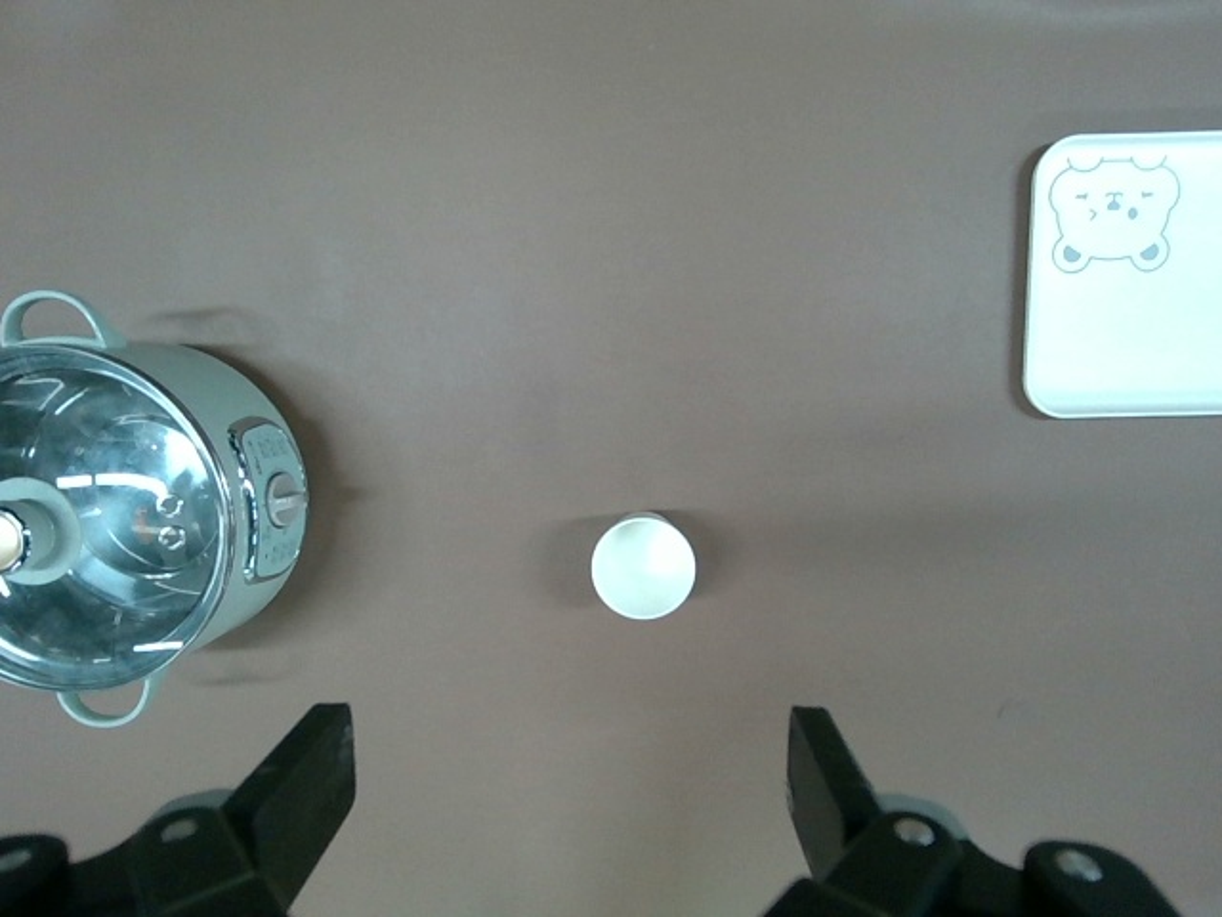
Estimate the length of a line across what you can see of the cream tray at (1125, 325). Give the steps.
Physical size ≈ 22.4 cm
Edges: (1121, 134), (1121, 417)
Size in pixels = 417 - 134 = 283 px
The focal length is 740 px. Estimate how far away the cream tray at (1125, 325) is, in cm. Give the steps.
Depth = focal length × physical size / size in pixels = 740 × 22.4 / 283 = 58.6 cm
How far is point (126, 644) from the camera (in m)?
0.534
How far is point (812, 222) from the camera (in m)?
0.597
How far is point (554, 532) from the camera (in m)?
0.631
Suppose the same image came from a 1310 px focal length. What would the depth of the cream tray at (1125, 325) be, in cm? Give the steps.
Depth = focal length × physical size / size in pixels = 1310 × 22.4 / 283 = 103.7 cm
